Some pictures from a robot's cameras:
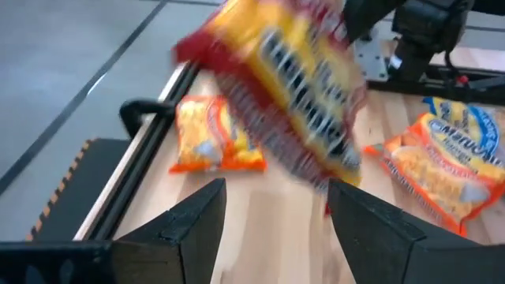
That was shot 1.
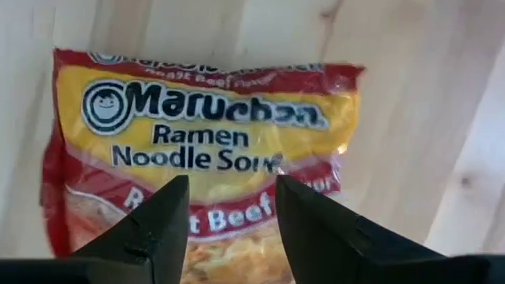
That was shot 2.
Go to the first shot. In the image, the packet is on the right.
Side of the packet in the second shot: left.
